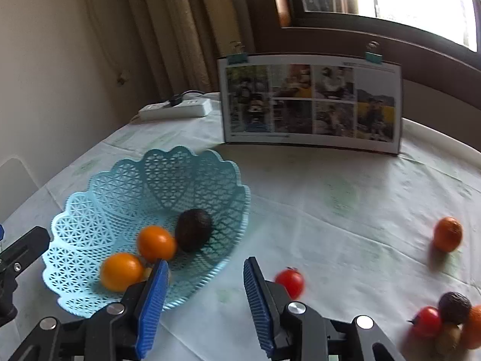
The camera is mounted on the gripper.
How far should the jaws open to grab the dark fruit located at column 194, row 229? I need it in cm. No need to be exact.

4 cm.

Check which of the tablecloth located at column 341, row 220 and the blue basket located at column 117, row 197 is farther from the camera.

The blue basket.

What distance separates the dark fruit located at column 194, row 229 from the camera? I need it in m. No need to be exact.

0.21 m.

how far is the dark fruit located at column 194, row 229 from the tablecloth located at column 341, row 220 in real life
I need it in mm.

153 mm.

